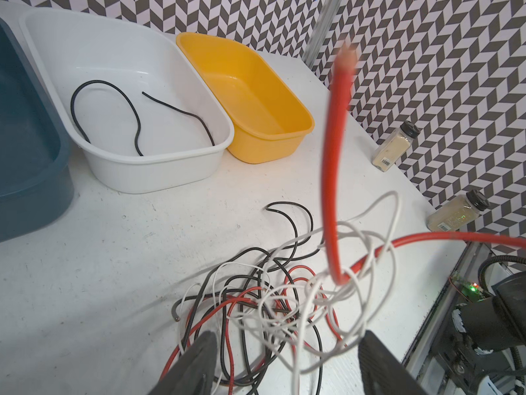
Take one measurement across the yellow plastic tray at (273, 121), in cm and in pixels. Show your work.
Real size ≈ 26.4 cm
Edges: (224, 38), (281, 157)
Size in the image = √((281 − 224)² + (157 − 38)²) = 132 px
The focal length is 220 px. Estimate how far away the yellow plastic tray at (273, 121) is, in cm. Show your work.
Depth = focal length × real size ÷ size in the image = 220 × 26.4 ÷ 132 = 44.0 cm
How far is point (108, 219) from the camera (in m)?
0.24
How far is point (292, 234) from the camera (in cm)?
33.1
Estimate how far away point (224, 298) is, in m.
0.23
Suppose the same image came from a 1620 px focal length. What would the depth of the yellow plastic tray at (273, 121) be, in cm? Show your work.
Depth = focal length × real size ÷ size in the image = 1620 × 26.4 ÷ 132 = 324.0 cm
